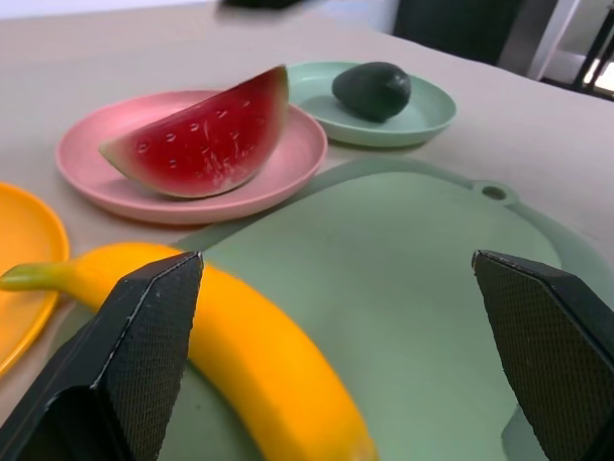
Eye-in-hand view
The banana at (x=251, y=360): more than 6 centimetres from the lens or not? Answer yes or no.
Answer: yes
